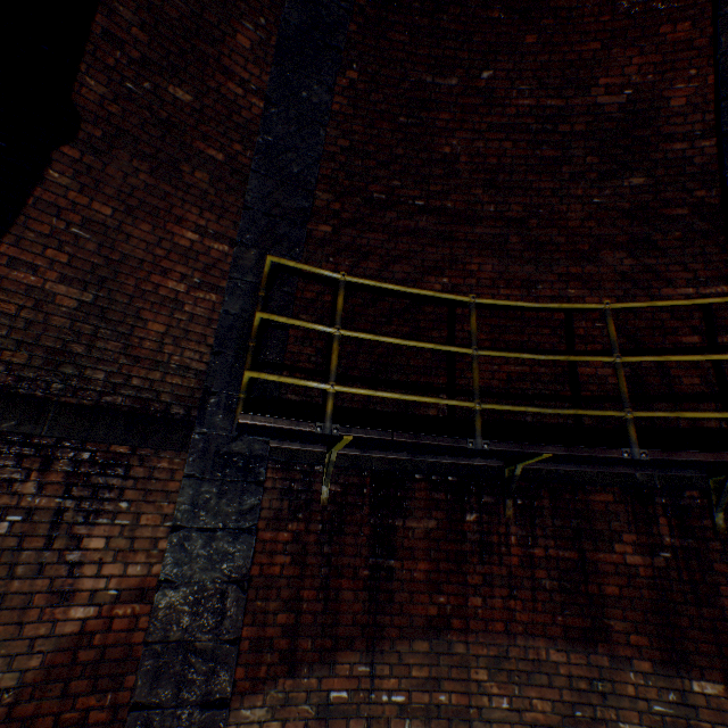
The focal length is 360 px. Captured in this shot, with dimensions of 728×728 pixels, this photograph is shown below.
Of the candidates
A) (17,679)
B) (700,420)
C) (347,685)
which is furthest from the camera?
(700,420)

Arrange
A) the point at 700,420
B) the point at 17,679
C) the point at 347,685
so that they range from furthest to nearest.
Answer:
the point at 700,420 > the point at 347,685 > the point at 17,679

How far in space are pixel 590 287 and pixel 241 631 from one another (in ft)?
16.2

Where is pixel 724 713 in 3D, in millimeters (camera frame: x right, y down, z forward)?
(2932, 2849, 2965)

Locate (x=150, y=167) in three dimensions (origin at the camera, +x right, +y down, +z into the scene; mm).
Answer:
(-2063, -1898, 3521)

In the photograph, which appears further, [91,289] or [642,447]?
[642,447]

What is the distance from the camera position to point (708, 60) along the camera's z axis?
3850 mm

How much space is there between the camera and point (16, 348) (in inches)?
113

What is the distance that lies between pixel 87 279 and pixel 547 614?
17.0 ft

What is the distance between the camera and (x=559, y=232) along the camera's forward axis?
4336mm

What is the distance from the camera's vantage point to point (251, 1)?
3672 mm

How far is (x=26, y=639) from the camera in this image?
252 centimetres

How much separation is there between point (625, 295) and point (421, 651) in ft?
13.9

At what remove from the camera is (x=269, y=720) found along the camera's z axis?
2.90m

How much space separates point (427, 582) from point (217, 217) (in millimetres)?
4180

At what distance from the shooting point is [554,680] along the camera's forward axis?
10.5 ft

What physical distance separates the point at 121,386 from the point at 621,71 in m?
6.18

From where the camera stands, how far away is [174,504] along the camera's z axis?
314 centimetres

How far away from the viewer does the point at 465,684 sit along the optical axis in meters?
3.20

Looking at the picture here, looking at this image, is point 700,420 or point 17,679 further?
point 700,420

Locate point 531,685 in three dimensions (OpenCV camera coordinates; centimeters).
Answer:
(147, 282, 320)

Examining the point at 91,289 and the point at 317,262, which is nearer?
the point at 91,289

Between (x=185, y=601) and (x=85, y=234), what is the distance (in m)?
3.20
